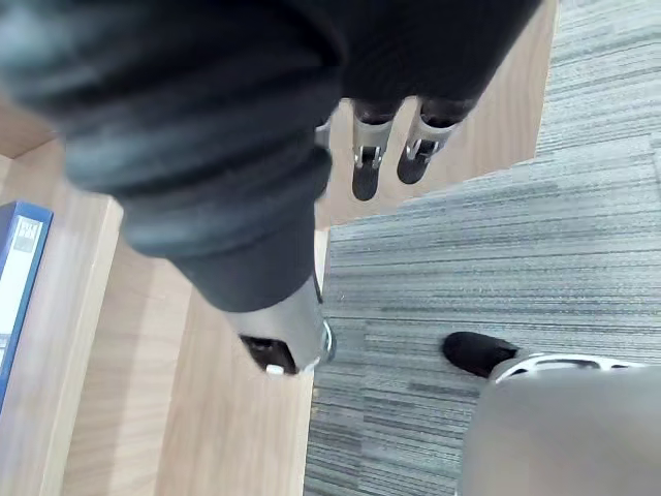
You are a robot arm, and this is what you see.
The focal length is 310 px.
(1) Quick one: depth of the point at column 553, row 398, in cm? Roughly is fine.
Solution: 21 centimetres
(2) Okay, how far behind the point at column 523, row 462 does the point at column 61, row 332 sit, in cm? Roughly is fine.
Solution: 12 centimetres
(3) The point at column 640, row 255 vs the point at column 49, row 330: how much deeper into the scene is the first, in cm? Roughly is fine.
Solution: 16 centimetres
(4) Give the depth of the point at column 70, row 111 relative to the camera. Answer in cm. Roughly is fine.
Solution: 6 centimetres
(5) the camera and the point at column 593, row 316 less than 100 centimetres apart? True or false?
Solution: True
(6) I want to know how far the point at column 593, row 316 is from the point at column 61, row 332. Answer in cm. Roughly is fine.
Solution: 71 centimetres
